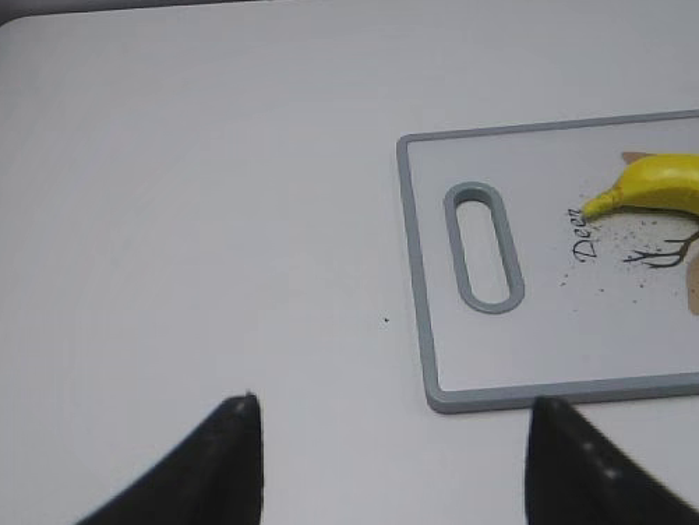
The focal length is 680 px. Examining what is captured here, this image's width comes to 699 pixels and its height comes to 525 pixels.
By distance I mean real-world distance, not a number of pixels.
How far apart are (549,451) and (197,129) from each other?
484 millimetres

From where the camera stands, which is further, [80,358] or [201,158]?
[201,158]

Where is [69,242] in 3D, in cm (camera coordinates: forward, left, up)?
(47.6, 18.9, 1.4)

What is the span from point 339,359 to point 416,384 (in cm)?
4.7

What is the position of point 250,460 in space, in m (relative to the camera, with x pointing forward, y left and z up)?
(0.110, 0.016, -0.032)

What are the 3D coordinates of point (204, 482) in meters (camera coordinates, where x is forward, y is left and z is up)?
(0.089, 0.019, -0.028)

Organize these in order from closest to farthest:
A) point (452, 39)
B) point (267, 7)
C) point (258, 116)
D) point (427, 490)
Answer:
1. point (427, 490)
2. point (258, 116)
3. point (452, 39)
4. point (267, 7)

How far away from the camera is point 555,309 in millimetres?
401

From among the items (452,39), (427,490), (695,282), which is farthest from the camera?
(452,39)

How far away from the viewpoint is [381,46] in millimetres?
595

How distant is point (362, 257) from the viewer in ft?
1.46

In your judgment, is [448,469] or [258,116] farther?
[258,116]

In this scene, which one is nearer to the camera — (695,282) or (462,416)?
(462,416)

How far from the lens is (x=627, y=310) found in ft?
1.30

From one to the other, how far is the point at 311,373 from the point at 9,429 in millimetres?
167

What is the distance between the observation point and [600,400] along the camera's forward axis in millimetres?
368

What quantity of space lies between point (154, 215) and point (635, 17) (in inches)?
17.34

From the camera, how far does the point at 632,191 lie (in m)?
0.43

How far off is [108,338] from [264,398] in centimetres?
10.8

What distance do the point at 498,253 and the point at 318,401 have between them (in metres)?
0.15

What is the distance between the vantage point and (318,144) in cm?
52.0

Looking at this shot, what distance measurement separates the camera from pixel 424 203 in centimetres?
46.6

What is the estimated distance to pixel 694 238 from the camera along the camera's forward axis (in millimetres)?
425
